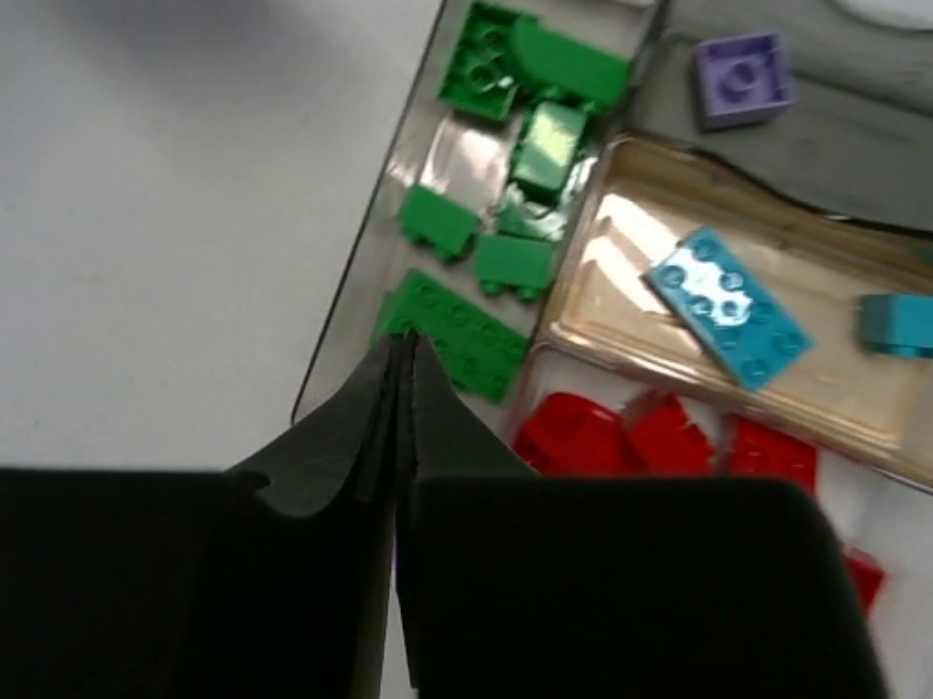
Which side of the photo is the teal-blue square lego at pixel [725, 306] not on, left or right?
left
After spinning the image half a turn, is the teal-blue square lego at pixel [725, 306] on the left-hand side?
yes
